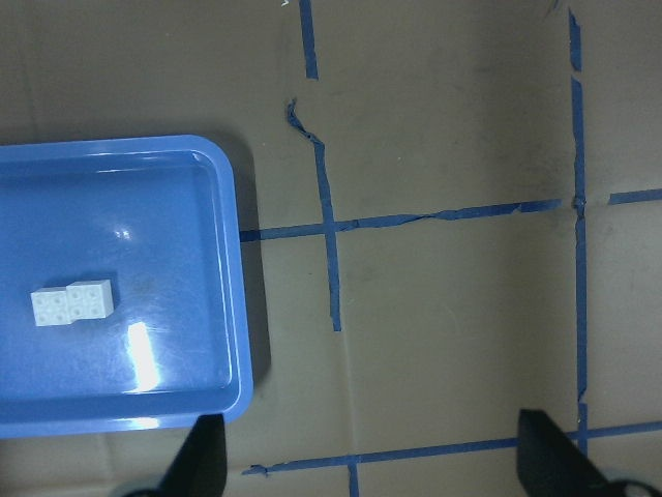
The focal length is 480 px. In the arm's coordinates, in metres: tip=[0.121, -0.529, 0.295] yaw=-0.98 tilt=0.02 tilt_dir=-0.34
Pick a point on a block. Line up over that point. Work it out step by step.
Block: at (49, 302)
Where the gripper would land: (341, 278)
Offset right in the picture: about -0.267 m
Offset up in the picture: about -0.011 m
Picture right, in the arm's axes = (cos(yaw), sin(yaw)) = (cos(-0.98), sin(-0.98)) = (0.557, -0.830)
Picture up, in the arm's axes = (-sin(yaw), cos(yaw)) = (0.830, 0.557)
Move = offset right * picture right + offset up * picture up = -0.267 * (0.557, -0.830) + (-0.011) * (0.830, 0.557) = (-0.158, 0.215) m
New position = tip + move = (0.121, -0.529) + (-0.158, 0.215) = (-0.037, -0.314) m
Length of the move = sqrt((-0.158)^2 + 0.215^2) = 0.267 m
Lined up already (within 0.02 m)? 0.267 >= 0.02, so no
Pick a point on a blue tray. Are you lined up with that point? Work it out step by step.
Blue tray: at (137, 212)
Where the gripper would land: (341, 278)
Offset right in the picture: about -0.187 m
Offset up in the picture: about 0.068 m
Picture right, in the arm's axes = (cos(yaw), sin(yaw)) = (cos(-0.98), sin(-0.98)) = (0.557, -0.830)
Picture up, in the arm's axes = (-sin(yaw), cos(yaw)) = (0.830, 0.557)
Move = offset right * picture right + offset up * picture up = -0.187 * (0.557, -0.830) + 0.068 * (0.830, 0.557) = (-0.048, 0.193) m
New position = tip + move = (0.121, -0.529) + (-0.048, 0.193) = (0.073, -0.336) m
Length of the move = sqrt((-0.048)^2 + 0.193^2) = 0.199 m
Lined up (within 0.02 m)? 0.199 >= 0.02, so no
